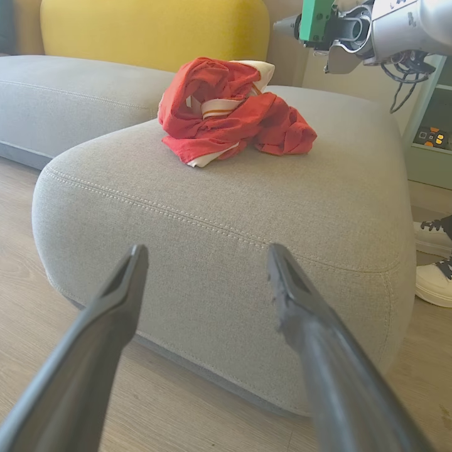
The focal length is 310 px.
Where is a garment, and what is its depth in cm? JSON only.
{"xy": [219, 115], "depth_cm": 42.7}
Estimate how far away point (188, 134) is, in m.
0.439
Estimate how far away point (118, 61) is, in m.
1.397
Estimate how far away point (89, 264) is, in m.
0.462
